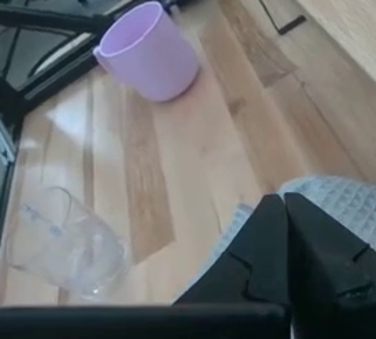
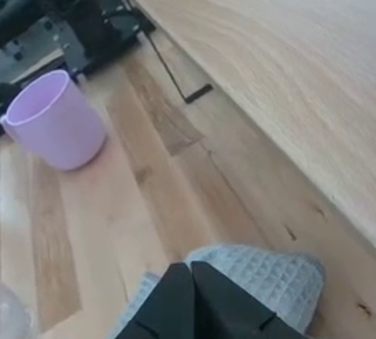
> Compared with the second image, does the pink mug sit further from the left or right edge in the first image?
left
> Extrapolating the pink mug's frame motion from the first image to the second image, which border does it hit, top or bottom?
bottom
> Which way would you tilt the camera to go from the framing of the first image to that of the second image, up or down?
up
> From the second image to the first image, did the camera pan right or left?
left
